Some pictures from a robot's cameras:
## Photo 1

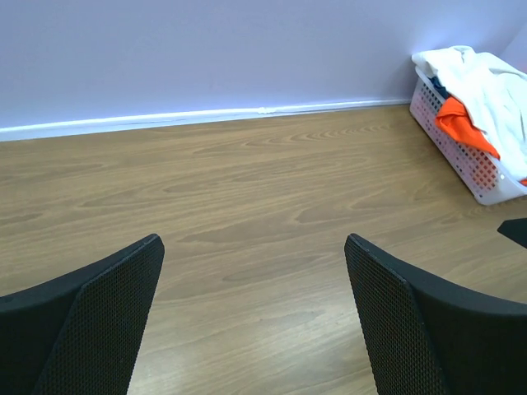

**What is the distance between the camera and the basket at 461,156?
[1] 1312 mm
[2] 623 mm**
2

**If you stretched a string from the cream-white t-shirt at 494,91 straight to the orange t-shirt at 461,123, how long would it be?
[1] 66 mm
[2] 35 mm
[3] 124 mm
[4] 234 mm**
3

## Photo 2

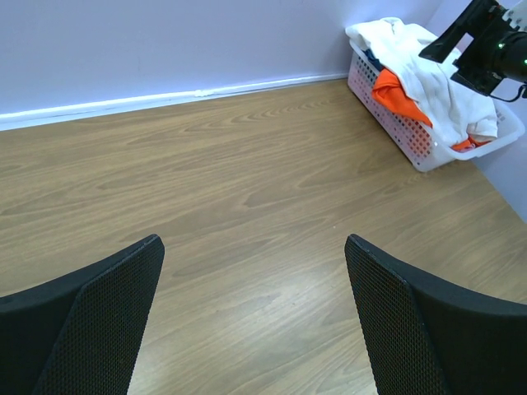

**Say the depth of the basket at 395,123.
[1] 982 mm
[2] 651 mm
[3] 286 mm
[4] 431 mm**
2

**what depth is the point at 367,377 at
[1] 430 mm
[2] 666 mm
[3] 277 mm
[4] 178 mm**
1

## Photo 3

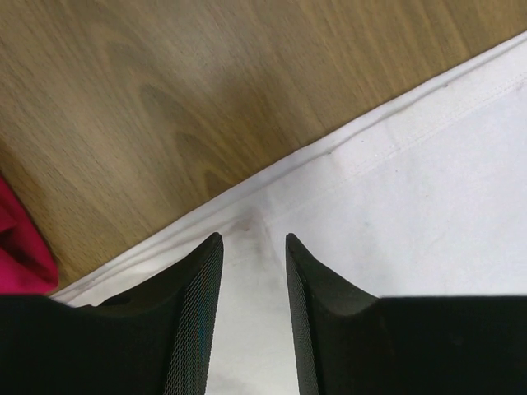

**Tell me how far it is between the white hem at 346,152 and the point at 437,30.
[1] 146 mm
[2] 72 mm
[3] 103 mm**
2

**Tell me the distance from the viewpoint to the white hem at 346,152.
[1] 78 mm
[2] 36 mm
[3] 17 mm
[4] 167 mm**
4

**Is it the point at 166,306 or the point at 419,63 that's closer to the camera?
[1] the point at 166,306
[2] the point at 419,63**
1

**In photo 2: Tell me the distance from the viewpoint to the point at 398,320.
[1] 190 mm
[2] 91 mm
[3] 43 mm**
2

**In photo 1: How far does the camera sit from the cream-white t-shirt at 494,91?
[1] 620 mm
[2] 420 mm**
1

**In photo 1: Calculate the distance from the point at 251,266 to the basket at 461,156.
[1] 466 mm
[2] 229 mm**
1

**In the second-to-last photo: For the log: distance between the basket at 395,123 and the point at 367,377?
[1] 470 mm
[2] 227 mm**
1

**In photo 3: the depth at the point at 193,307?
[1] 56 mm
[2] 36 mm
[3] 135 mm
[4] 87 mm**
4

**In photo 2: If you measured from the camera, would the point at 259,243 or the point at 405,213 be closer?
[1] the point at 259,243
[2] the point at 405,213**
1

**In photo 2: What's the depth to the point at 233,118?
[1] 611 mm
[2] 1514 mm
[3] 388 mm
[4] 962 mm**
1

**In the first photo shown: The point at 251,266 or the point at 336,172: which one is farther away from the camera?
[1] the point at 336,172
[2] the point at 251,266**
1

